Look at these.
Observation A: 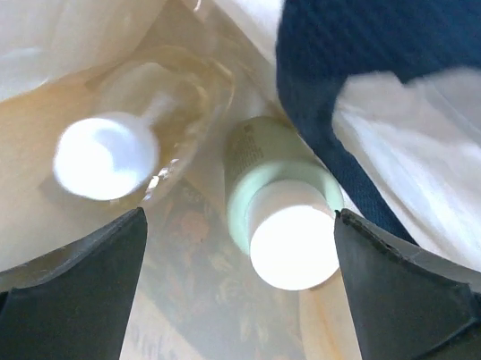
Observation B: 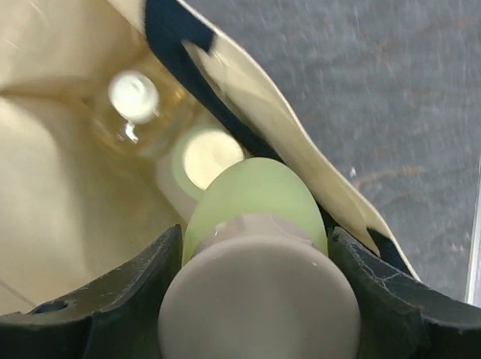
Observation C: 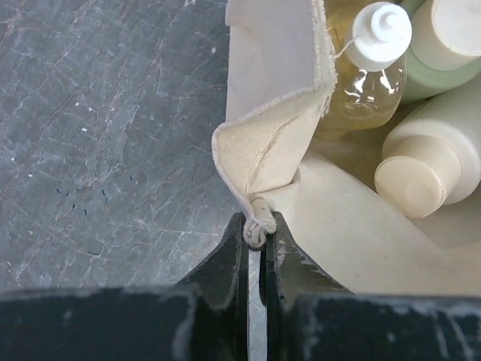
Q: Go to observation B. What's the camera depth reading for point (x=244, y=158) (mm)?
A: 291
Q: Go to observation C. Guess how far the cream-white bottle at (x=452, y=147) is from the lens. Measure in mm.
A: 223
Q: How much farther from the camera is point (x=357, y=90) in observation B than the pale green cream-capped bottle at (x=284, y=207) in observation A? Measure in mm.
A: 303
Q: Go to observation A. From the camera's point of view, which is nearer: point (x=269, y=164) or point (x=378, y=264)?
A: point (x=378, y=264)
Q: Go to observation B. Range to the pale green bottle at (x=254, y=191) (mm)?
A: 150
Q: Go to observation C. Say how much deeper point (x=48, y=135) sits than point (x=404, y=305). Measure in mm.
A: 338
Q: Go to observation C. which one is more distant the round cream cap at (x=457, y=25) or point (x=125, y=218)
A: point (x=125, y=218)
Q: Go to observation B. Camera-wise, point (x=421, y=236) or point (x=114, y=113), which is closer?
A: point (x=114, y=113)
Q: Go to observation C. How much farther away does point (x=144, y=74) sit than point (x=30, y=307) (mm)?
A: 325
